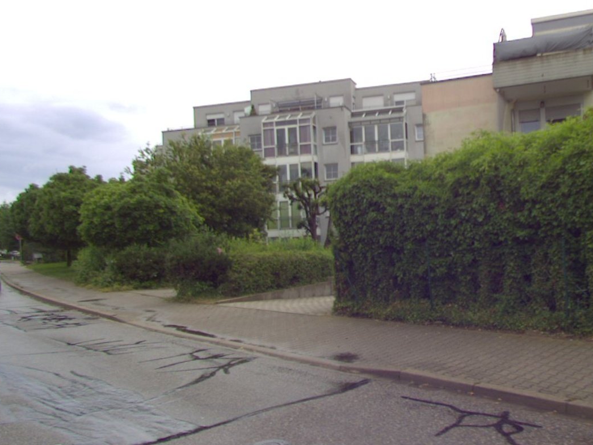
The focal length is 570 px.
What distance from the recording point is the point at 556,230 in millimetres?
7745

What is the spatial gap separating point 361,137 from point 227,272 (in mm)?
32289

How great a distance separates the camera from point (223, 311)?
13332 millimetres

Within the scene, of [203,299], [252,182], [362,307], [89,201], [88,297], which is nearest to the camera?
[362,307]

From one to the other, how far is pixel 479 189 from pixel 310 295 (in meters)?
10.6

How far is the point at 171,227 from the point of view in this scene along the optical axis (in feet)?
75.5

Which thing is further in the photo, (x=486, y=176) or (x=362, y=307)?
(x=362, y=307)

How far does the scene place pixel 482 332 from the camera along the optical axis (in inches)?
323

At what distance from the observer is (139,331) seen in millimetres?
11809

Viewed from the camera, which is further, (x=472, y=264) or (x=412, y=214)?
(x=412, y=214)

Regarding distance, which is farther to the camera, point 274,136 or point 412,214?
point 274,136

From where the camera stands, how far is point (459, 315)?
28.7 feet

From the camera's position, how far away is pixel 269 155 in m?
44.8

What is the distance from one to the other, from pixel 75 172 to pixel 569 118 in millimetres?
27108

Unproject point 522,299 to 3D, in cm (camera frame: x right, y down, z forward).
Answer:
(349, 115, 834)

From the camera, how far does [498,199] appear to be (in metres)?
8.47

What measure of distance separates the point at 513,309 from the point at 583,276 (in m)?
1.14

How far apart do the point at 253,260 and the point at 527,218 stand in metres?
9.57

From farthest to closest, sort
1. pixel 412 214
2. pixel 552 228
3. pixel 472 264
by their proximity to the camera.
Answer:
pixel 412 214 → pixel 472 264 → pixel 552 228

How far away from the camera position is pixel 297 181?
151ft

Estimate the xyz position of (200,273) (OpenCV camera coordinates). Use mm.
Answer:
(-2519, 1361, 15746)

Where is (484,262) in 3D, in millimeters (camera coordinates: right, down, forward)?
(3013, 622, 8741)

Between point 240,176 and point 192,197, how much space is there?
320 cm
